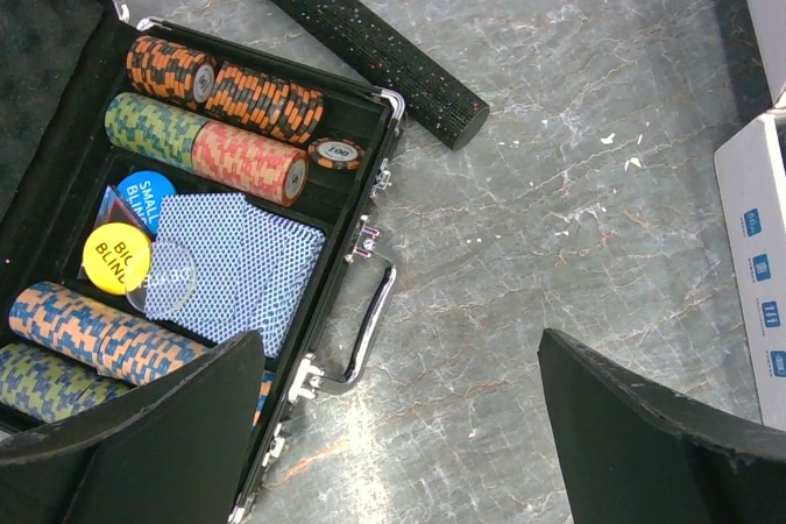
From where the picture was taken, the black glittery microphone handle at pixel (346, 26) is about 34.8 centimeters away.
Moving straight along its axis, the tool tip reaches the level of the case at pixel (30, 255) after 14.6 centimeters.
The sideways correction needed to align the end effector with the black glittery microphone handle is 3.9 centimeters left.
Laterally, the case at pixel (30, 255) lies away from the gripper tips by 24.9 centimeters left.
